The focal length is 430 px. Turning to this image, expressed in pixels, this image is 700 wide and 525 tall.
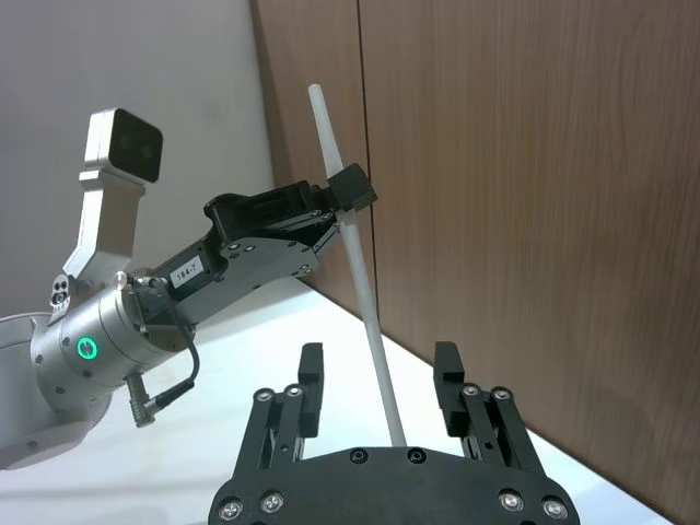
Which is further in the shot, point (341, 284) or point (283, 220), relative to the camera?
point (341, 284)

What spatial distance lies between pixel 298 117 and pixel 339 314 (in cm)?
35.2

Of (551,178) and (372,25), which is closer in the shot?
(551,178)

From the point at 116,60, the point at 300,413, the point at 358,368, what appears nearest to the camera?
the point at 300,413

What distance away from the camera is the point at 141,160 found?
11.47 inches

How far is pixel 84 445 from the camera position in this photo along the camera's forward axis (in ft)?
1.652

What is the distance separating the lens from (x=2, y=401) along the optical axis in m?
0.246

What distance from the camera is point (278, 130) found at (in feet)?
2.737

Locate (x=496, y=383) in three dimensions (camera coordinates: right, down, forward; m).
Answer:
(0.167, 0.140, 0.497)

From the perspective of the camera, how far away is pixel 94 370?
0.794 ft

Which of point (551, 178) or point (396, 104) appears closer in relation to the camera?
point (551, 178)

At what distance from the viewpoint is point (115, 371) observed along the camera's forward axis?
0.244 meters

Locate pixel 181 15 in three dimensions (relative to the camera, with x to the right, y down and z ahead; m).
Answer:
(-0.300, -0.434, 0.747)

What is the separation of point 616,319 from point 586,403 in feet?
0.314

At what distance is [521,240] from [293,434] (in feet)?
1.144

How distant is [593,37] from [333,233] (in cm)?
24.5

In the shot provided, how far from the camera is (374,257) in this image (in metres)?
0.653

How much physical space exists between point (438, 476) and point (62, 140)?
33.02 inches

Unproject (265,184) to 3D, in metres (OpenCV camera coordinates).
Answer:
(-0.184, -0.167, 0.912)

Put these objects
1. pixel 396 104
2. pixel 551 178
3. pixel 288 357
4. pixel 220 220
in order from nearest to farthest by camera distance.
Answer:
pixel 220 220, pixel 551 178, pixel 396 104, pixel 288 357

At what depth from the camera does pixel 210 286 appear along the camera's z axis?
8.91 inches

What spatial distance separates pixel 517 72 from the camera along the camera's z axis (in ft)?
1.216

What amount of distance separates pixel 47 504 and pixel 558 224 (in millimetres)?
562
